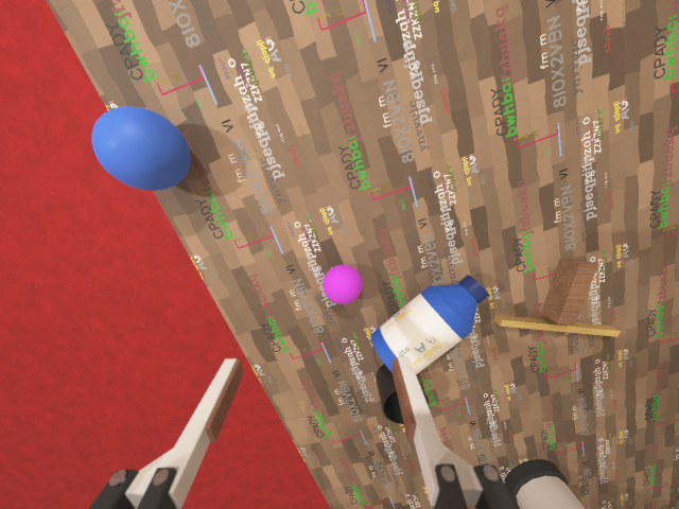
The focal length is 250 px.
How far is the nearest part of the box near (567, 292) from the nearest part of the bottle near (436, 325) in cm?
10 cm

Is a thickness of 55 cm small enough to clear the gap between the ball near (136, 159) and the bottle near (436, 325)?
no

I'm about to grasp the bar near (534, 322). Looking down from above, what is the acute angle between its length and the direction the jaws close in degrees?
8°

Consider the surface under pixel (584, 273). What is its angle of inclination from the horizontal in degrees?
1°

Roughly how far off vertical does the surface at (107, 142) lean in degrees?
81°

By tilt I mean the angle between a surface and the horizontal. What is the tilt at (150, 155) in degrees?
38°

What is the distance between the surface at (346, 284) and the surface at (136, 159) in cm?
20 cm

